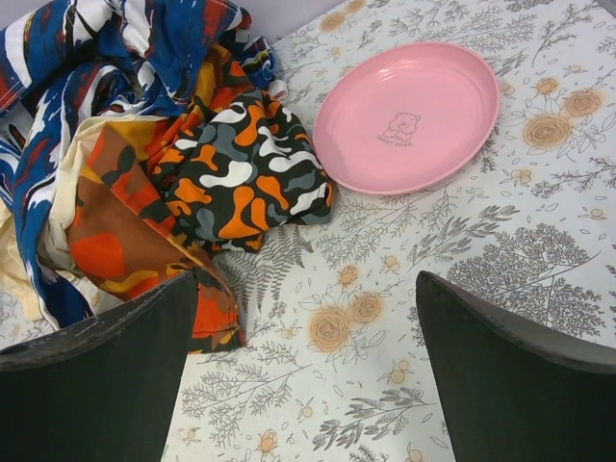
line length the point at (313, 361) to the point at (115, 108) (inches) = 13.6
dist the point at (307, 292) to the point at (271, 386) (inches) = 3.9
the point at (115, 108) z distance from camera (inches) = 16.3
